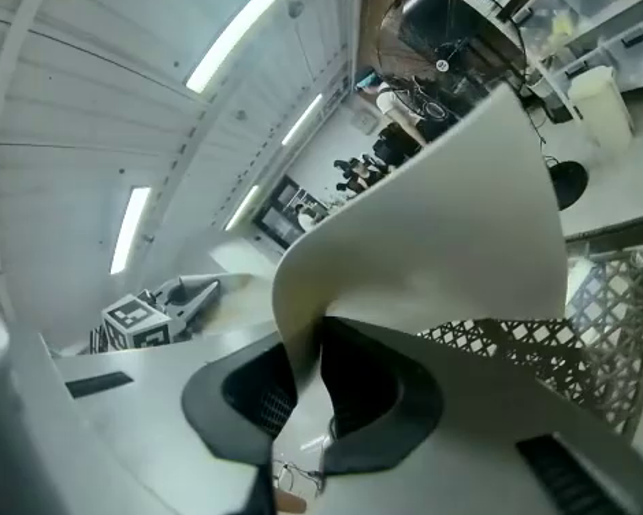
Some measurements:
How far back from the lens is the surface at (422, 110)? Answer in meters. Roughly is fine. about 1.30 meters
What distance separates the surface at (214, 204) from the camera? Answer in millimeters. about 3894 millimeters
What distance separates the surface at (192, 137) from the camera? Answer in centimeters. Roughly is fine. about 201 centimeters
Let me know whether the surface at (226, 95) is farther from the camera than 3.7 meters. no
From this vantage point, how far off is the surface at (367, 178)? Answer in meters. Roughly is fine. about 2.56 meters
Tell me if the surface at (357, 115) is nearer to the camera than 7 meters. yes
